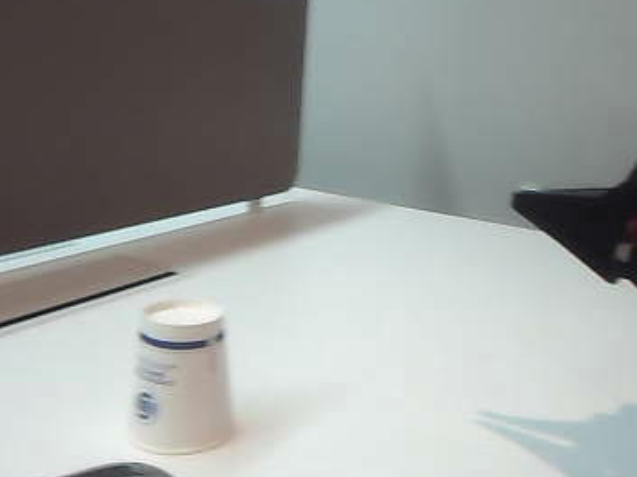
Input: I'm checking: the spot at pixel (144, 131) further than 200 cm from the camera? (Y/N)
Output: N.
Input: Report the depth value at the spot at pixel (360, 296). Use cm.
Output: Approximately 87.3 cm.
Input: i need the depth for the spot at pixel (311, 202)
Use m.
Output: Approximately 1.313 m.
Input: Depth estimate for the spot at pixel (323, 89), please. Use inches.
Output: Approximately 59.4 in.
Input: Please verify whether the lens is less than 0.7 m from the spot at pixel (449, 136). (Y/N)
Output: N.
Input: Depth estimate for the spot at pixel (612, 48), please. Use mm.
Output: Approximately 1245 mm.
